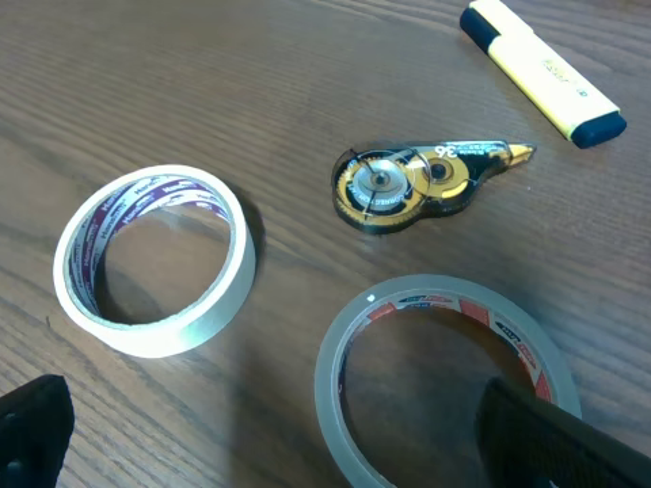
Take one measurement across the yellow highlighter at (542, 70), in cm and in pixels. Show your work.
True size ≈ 2.7 cm
Edge pixels: (523, 92), (558, 54)
Size in the image = √((558 − 523)² + (92 − 54)²) = 52 px
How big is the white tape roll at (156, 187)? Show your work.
True size ≈ 8.8 cm
Edge pixels: (57, 295), (249, 231)
Size in the image = √((249 − 57)² + (295 − 231)²) = 202 px
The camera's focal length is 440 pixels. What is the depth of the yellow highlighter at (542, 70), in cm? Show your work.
Distance from the camera = focal length × true size ÷ size in the image = 440 × 2.7 ÷ 52 = 22.8 cm
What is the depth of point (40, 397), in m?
0.084
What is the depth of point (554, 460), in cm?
7.0
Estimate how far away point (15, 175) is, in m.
0.268
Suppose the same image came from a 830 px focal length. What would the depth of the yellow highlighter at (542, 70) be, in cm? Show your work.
Distance from the camera = focal length × true size ÷ size in the image = 830 × 2.7 ÷ 52 = 43.1 cm
